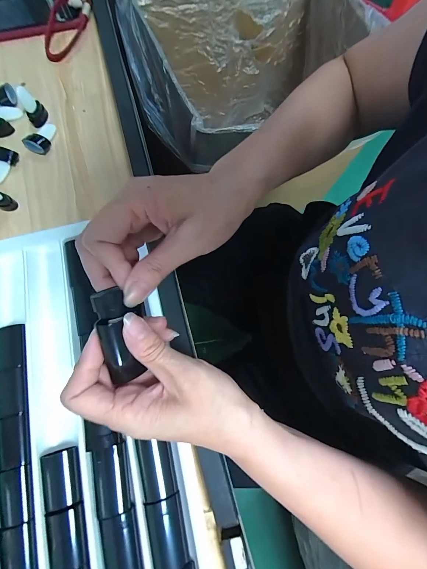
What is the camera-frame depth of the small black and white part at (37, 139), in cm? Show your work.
Edges: (25, 147), (56, 128)
Real span parallel to the image plane ≈ 5.2 cm
Apparent span = √((56 - 25)² + (147 - 128)²) = 36 px
Focal length ≈ 270 px
Depth = focal length · real span / apparent span = 270 · 5.2 / 36 = 39.0 cm
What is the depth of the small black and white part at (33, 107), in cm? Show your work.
Edges: (18, 85), (44, 124)
Real span parallel to the image plane ≈ 6.6 cm
Apparent span = √((44 - 18)² + (124 - 85)²) = 47 px
Depth = focal length · real span / apparent span = 270 · 6.6 / 47 = 37.9 cm
